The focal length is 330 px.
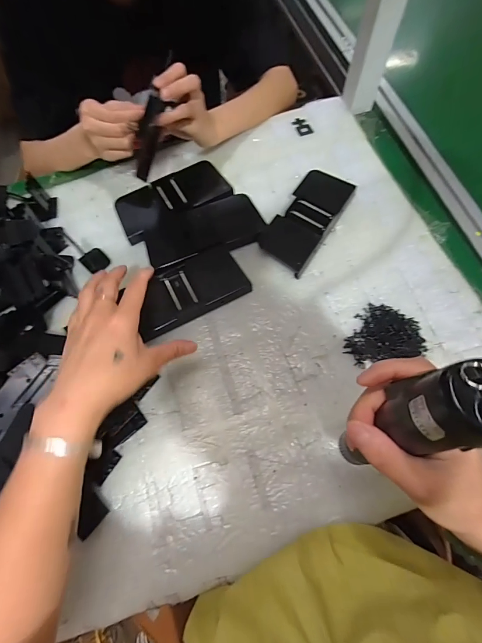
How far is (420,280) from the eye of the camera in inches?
16.68

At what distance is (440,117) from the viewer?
1505 mm

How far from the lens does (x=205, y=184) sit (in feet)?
1.558

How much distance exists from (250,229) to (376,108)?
0.338 metres

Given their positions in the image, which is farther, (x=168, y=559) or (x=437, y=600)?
(x=168, y=559)

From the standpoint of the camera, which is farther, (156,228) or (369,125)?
(369,125)

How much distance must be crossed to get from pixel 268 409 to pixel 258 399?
0.016 meters

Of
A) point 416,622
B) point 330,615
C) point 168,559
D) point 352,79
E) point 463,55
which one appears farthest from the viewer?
point 463,55

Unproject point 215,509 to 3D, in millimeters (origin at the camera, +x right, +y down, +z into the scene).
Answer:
(-26, 193, 337)

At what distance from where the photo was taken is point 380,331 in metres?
0.396

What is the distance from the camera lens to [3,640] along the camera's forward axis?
0.209 m

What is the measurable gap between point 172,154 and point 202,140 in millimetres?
96

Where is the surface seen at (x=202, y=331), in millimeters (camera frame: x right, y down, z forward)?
(-48, 12, 413)

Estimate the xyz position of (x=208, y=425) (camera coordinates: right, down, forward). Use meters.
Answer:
(-0.037, 0.117, 0.369)

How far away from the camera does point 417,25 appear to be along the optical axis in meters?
1.310

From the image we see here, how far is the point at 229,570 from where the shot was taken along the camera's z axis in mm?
313

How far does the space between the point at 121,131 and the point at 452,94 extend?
1.581 metres

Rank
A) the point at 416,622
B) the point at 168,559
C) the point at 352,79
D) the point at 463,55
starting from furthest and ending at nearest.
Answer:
the point at 463,55 > the point at 352,79 > the point at 168,559 > the point at 416,622

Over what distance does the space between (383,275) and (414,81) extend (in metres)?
1.598

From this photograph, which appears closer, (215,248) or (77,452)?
(77,452)

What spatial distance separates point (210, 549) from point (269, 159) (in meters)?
0.521

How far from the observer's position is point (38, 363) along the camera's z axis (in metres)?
0.378

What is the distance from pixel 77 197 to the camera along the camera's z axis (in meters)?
0.503
